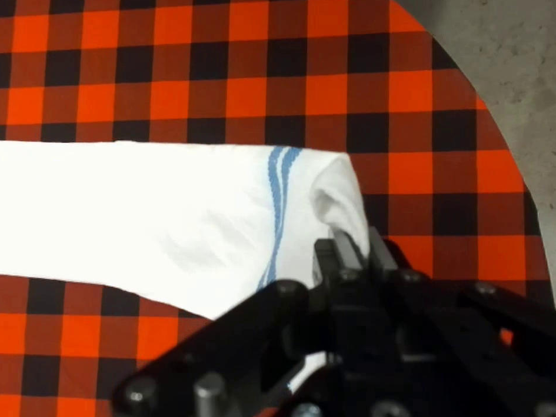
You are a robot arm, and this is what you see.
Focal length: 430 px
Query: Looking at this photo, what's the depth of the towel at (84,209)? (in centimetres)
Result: about 43.9 cm
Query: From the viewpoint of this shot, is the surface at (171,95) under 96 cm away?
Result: yep
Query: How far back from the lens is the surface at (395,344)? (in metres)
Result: about 0.093 m
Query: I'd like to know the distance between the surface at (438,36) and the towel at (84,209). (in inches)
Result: about 42.9 in
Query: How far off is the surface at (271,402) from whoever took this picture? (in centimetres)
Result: about 11.6 cm
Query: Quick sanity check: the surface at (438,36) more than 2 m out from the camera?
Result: nope
